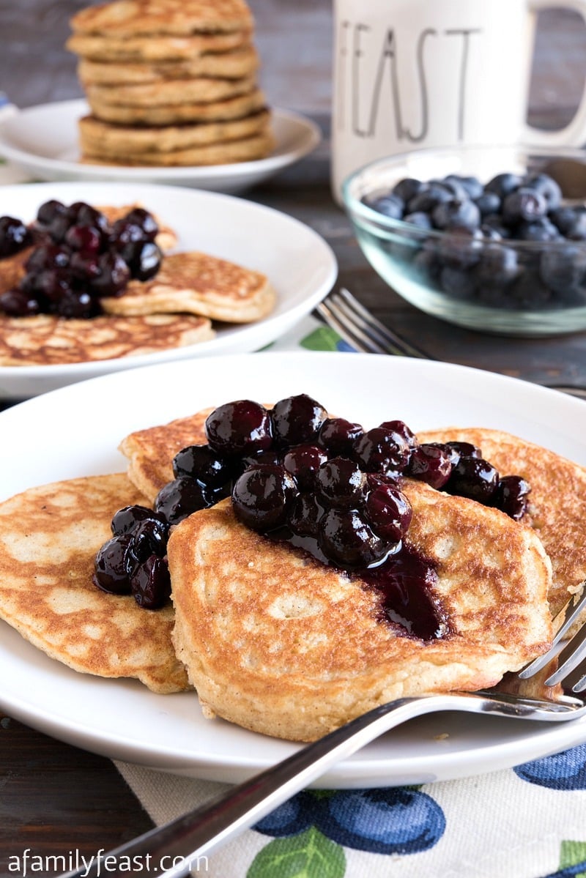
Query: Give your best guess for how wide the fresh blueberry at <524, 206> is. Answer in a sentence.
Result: The width across the fresh blueberry at <524, 206> works out to 0.016 m.
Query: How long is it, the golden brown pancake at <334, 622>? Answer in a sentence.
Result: Along its longest axis, the golden brown pancake at <334, 622> measures 0.078 m.
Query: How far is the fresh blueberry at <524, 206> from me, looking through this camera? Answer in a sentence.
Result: The z-distance from the camera to the fresh blueberry at <524, 206> is 0.519 m.
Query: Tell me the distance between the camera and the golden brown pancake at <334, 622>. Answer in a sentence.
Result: The golden brown pancake at <334, 622> is at a depth of 0.309 m.
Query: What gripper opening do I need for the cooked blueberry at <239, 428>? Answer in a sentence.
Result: The span of the cooked blueberry at <239, 428> from edge to edge is 0.016 m.
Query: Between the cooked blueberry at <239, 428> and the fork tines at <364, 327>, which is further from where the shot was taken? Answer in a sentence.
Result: Checking the fork tines at <364, 327> against the cooked blueberry at <239, 428>, the farther from the camera turns out to be the fork tines.
